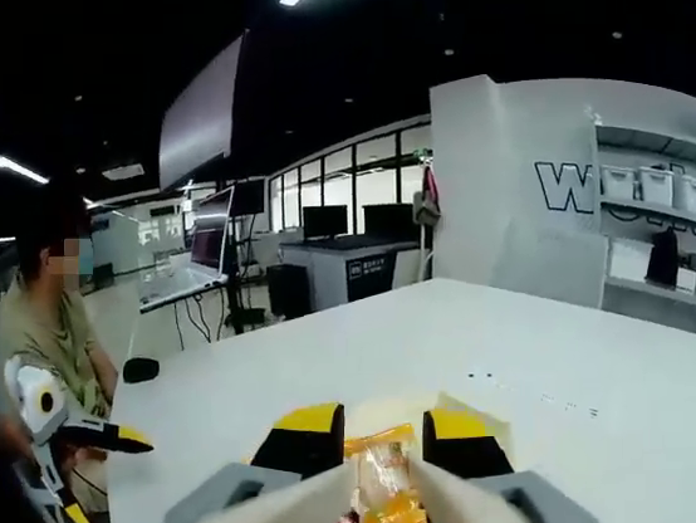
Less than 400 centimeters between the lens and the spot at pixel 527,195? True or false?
True.

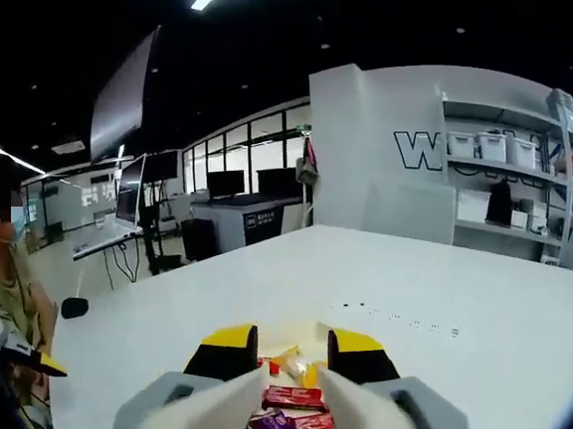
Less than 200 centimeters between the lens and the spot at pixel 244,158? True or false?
False.

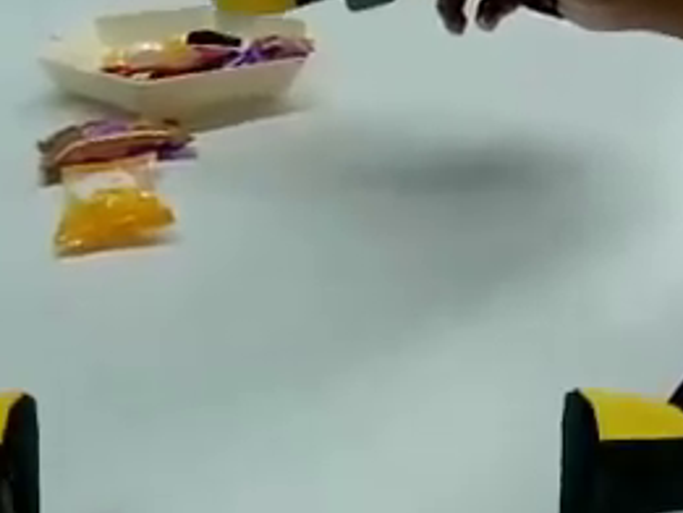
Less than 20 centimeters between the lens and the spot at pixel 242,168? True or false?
False.

